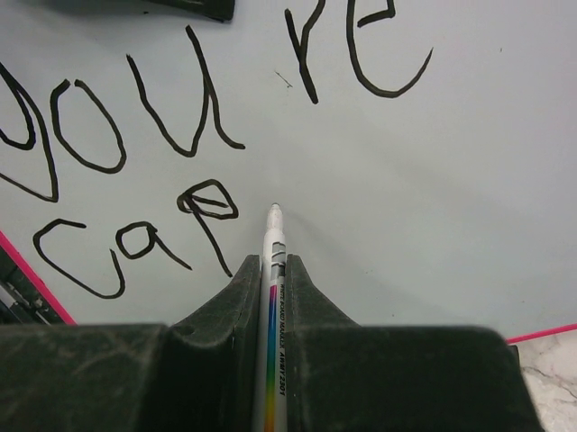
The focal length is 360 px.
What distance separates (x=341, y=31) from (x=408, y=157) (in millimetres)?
73

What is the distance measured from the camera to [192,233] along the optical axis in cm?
20.5

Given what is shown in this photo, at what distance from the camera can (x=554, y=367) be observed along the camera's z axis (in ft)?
0.893

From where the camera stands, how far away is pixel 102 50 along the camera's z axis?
0.157m

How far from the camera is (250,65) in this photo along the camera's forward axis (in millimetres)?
163

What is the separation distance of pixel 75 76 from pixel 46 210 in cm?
7.7

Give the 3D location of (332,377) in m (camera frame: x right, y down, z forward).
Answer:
(0.004, 0.016, 0.035)

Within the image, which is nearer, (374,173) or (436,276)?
(374,173)

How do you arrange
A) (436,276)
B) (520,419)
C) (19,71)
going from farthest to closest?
1. (436,276)
2. (19,71)
3. (520,419)

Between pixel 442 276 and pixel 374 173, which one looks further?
pixel 442 276

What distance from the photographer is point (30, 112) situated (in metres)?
0.167

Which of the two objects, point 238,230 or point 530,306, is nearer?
point 238,230

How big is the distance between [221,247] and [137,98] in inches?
3.63

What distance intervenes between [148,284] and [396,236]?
0.513ft

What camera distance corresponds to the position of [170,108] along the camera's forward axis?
0.171 m

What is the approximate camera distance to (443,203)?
0.205 metres

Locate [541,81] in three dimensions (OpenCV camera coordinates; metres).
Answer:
(0.124, -0.068, 0.173)

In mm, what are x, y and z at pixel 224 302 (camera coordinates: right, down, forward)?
(-19, 24, 100)

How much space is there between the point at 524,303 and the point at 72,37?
31.2 centimetres

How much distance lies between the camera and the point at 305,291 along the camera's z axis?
0.109m

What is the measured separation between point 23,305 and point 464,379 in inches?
19.41

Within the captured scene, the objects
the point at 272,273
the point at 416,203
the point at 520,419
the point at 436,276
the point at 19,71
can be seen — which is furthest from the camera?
the point at 436,276

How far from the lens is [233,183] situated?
19.1 cm
